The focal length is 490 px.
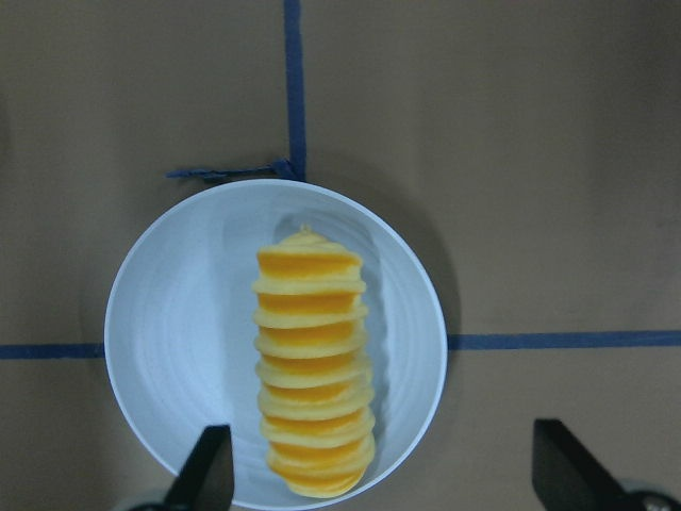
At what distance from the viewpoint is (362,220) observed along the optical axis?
275 millimetres

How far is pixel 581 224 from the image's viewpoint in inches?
11.35

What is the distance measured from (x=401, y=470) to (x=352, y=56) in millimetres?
259

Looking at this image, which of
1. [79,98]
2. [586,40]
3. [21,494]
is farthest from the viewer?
[21,494]

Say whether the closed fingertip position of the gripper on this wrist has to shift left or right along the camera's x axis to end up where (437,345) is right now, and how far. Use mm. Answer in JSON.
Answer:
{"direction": "right", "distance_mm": 42}

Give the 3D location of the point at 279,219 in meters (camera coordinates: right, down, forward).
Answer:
(-0.038, -0.021, 0.295)

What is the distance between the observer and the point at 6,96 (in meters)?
0.299

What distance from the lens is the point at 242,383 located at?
12.50 inches

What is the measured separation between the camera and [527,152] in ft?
0.930

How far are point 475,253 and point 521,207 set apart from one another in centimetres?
3.8

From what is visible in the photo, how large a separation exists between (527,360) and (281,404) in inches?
5.97

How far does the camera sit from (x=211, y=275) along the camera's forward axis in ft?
1.004

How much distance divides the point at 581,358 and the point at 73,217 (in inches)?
12.81

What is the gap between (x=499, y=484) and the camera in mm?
320

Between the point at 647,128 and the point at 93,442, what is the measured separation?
15.68 inches

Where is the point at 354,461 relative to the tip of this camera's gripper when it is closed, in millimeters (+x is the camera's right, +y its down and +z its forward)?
(-5, 59, 121)

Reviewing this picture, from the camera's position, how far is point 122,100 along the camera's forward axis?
0.294 metres

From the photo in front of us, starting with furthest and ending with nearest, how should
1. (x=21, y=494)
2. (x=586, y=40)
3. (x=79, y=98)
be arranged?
1. (x=21, y=494)
2. (x=79, y=98)
3. (x=586, y=40)

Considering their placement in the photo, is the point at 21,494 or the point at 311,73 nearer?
the point at 311,73

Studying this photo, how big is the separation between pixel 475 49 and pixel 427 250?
11.6 cm

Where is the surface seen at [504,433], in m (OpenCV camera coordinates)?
(0.103, 0.113, 0.314)

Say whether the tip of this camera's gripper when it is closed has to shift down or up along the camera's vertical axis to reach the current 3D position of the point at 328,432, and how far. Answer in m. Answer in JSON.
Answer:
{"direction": "down", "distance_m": 0.040}

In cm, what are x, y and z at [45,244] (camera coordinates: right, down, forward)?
(-18.9, -0.7, 31.3)

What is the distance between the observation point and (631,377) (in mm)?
301

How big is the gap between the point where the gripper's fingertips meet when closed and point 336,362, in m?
0.110

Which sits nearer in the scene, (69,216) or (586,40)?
(586,40)

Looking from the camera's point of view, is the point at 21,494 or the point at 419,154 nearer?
the point at 419,154
